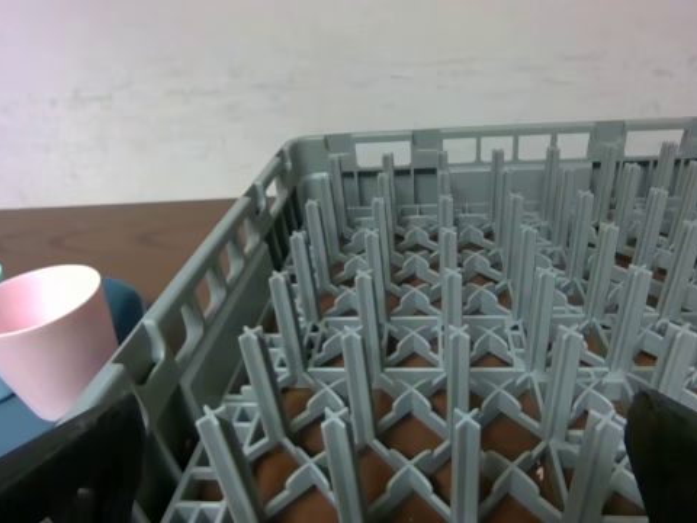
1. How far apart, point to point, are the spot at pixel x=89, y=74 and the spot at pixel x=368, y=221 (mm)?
Close to 390 millimetres.
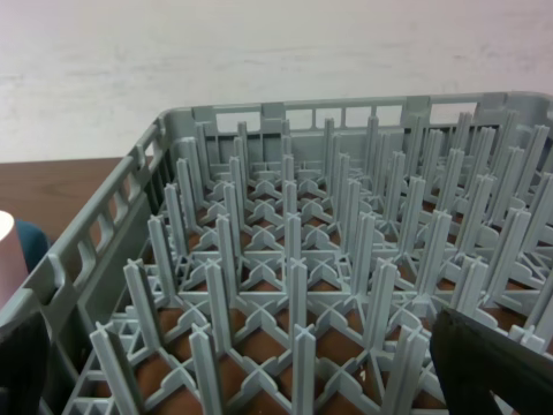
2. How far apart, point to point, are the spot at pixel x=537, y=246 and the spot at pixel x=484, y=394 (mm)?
Close to 378 millimetres.
